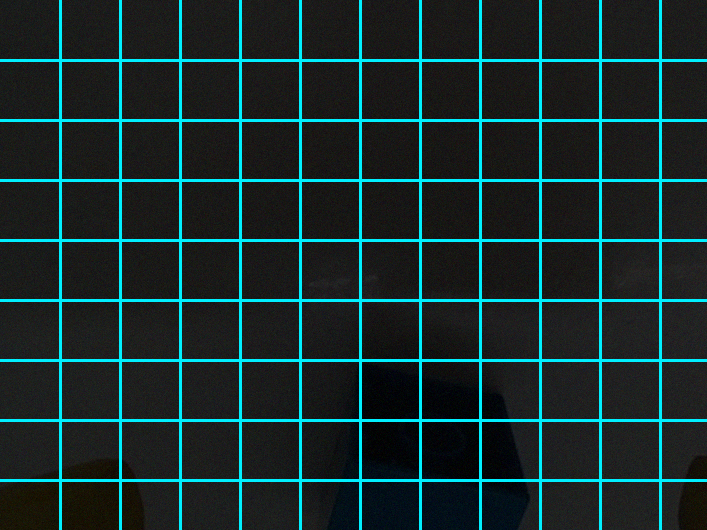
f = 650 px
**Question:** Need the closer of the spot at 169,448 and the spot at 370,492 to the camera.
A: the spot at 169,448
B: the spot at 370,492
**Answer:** B

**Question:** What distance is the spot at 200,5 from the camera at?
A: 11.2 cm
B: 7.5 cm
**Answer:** A

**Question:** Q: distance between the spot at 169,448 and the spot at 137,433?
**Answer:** 0.8 cm

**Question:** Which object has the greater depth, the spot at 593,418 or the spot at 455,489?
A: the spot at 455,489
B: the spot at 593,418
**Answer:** B

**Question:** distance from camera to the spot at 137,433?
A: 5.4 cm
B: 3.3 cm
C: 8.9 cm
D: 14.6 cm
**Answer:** D

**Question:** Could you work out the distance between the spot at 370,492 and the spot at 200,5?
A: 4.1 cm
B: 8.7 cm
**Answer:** B

